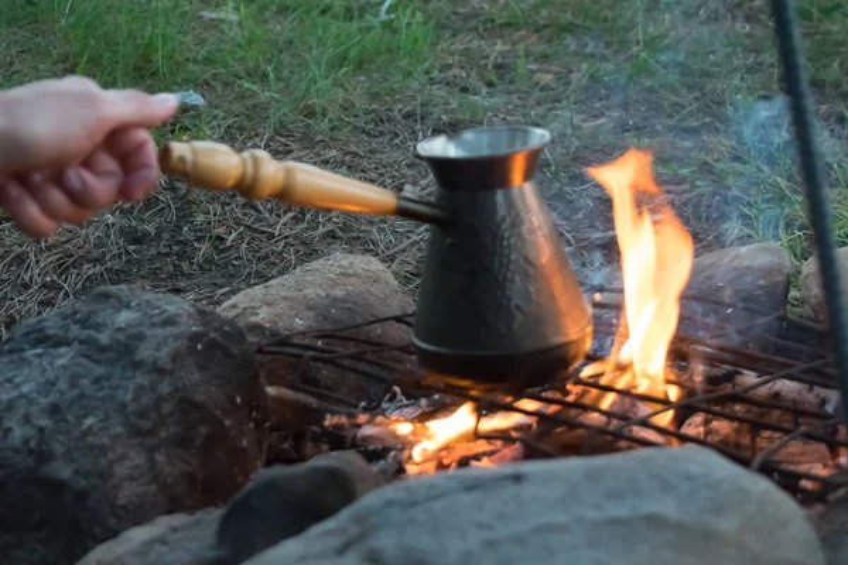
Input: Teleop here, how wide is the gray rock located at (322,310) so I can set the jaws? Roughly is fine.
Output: 11 cm
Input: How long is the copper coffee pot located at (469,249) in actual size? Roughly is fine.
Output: 25 cm
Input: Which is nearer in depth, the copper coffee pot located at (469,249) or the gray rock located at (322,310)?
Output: the copper coffee pot
